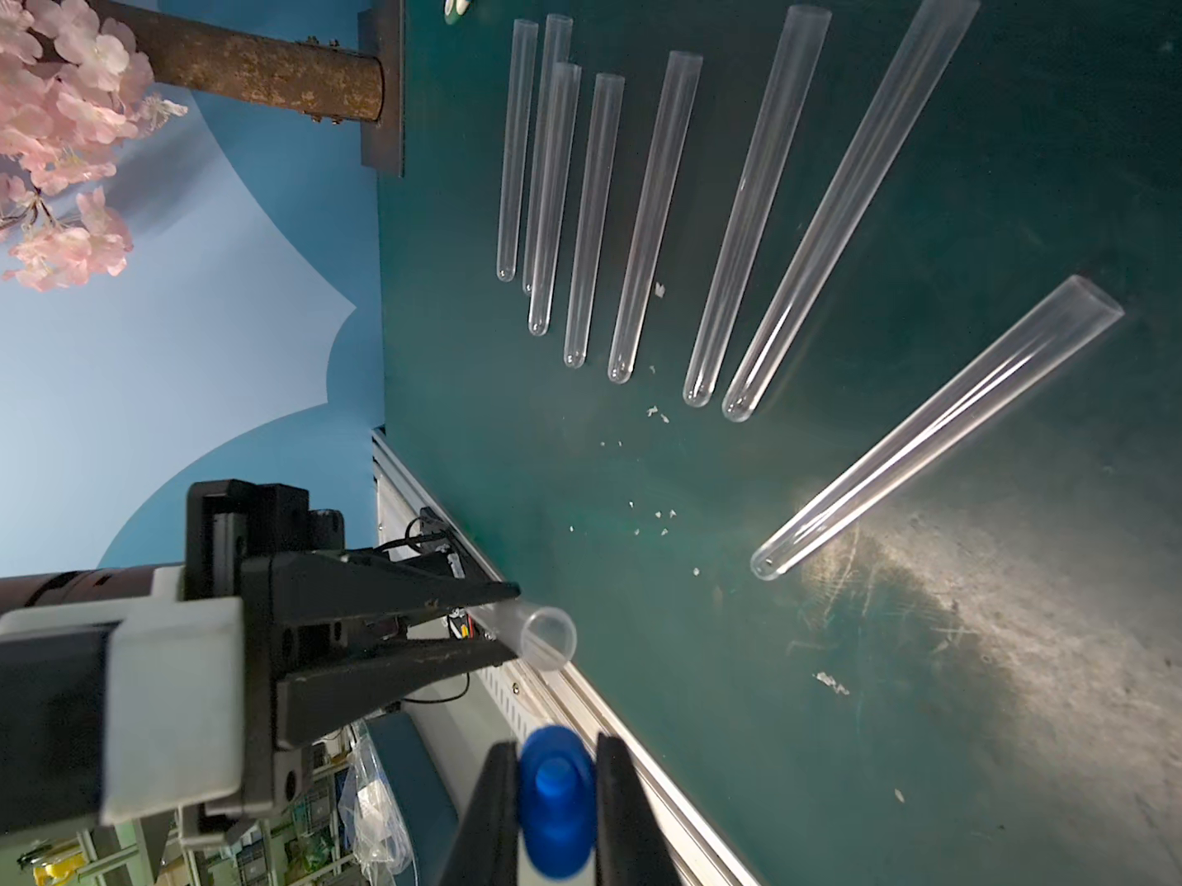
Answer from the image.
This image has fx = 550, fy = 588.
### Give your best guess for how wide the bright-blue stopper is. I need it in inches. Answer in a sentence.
That'd be about 0.5 inches.

